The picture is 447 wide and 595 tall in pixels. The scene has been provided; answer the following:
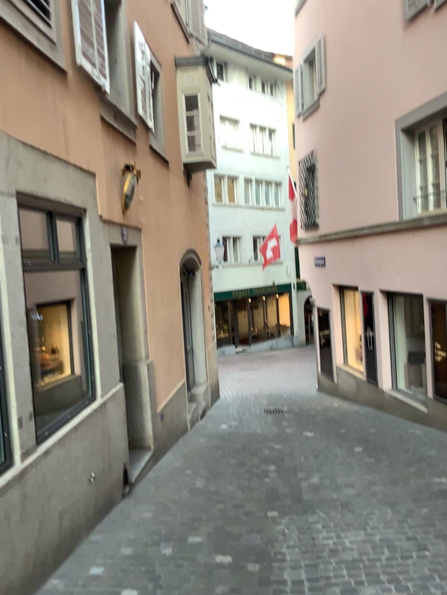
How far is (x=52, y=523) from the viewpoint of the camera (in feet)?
11.8

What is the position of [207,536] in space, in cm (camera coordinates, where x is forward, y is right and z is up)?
(409, -12, -179)

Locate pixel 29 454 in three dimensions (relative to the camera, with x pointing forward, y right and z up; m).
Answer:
(3.35, -1.20, -0.97)

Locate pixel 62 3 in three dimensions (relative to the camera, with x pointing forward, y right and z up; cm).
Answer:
(426, -128, 234)

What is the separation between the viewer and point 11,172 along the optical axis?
131 inches

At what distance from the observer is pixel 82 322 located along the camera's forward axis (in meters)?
4.62

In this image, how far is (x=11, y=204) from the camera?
3.28 m

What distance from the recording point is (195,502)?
476 centimetres

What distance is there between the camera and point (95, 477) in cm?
446

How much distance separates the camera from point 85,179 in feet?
15.2

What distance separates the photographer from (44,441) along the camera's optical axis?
3.55 m

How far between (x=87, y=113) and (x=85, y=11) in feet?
3.07

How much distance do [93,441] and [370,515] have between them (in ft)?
7.53

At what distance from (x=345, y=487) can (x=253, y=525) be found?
1.13 m

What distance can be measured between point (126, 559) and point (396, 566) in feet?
5.88

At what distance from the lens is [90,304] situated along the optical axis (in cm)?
473

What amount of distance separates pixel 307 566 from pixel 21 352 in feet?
7.49
